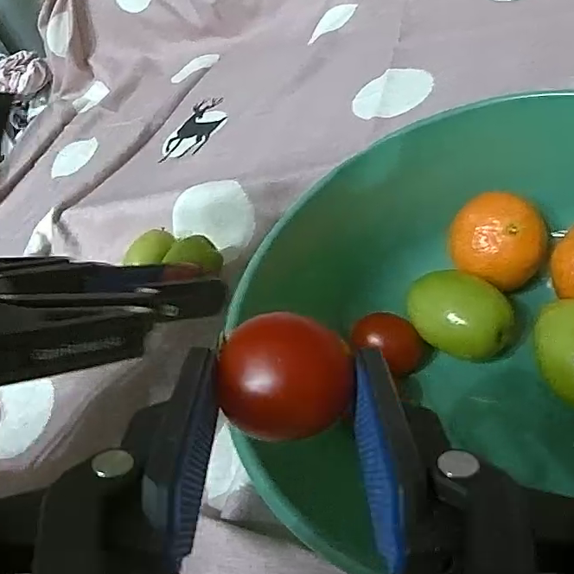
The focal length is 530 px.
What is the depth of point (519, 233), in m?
0.215
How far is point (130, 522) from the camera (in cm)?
6.9
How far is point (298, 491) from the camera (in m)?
0.140
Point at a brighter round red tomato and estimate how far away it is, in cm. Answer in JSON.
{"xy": [283, 373], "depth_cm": 10.1}
